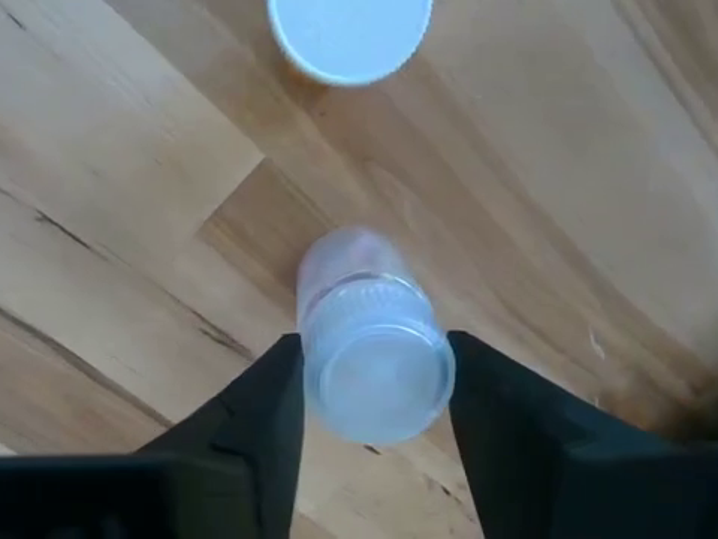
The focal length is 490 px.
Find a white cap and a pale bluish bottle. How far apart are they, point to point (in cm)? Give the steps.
White cap: at (347, 39), depth ≈ 7.5 cm
Pale bluish bottle: at (377, 352), depth ≈ 9.1 cm
Gap across the image ≈ 5.2 cm
Depth gap = 9.1 - 7.5 = 1.6 cm
Distance = sqrt(gap across the image^2 + depth gap^2) = sqrt(5.2^2 + 1.6^2) = 5.4 cm
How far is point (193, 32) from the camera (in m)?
0.127
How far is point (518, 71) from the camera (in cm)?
13.9
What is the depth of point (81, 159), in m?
0.134
